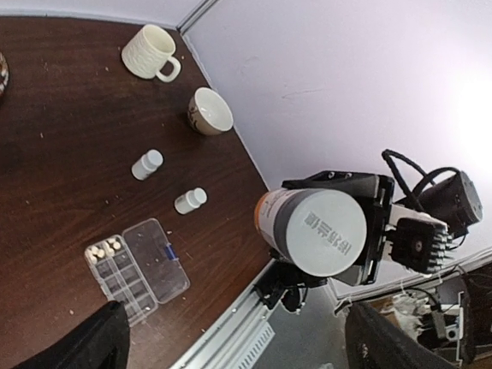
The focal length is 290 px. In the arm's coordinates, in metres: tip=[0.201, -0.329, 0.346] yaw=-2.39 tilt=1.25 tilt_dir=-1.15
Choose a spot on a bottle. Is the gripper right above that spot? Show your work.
Bottle: pixel (192, 199)
Going straight down, the gripper lands at: (52, 331)
Offset right in the image ≈ 0.162 m
Offset up in the image ≈ 0.264 m
Image right, in the arm's axes = (cos(yaw), sin(yaw)) = (cos(-2.39), sin(-2.39)) = (-0.731, -0.683)
Image up, in the arm's axes = (-sin(yaw), cos(yaw)) = (0.683, -0.731)
Move = offset right * image right + offset up * image up = 0.162 * (-0.731, -0.683) + 0.264 * (0.683, -0.731) = (0.062, -0.304) m
New position = tip + move = (0.201, -0.329) + (0.062, -0.304) = (0.263, -0.633) m
Distance to move = sqrt(0.062^2 + (-0.304)^2) = 0.310 m
Lined up (within 0.02 m)? 0.310 >= 0.02, so no
